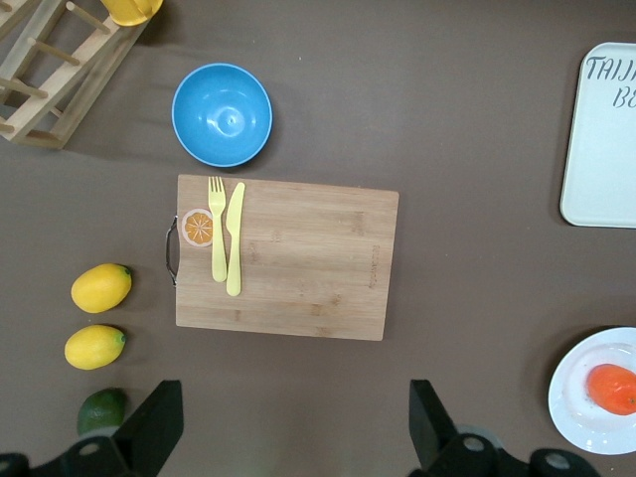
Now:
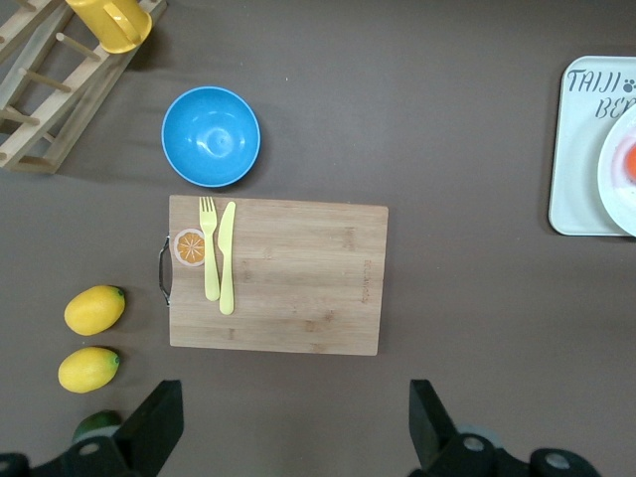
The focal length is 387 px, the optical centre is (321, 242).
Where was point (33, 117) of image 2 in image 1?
[41, 90]
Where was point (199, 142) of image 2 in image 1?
[209, 121]
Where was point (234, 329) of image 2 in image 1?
[240, 311]
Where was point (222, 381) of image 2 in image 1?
[227, 362]
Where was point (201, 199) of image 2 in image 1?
[210, 179]
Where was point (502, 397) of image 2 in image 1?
[505, 386]
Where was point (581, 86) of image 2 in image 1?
[600, 74]
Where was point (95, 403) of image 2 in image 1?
[101, 381]
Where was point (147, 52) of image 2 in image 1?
[158, 26]
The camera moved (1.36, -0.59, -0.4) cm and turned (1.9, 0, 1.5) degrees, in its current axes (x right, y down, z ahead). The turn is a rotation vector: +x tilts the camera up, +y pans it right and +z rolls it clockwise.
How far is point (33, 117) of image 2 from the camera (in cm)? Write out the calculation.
Match in image 1: (41, 90)
Lens distortion: small
Without the rotation = (41, 90) rotated by (-1.9, 0, -1.5) degrees = (41, 112)
Shift in x = 41 - 33 = 8 px, too small to triangulate
Depth ≈ 48.8 cm
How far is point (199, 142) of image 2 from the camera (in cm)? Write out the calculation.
Match in image 1: (209, 121)
Lens distortion: small
Without the rotation = (209, 121) rotated by (-1.9, 0, -1.5) degrees = (207, 138)
Shift in x = 207 - 199 = 8 px, too small to triangulate
Depth ≈ 56.0 cm
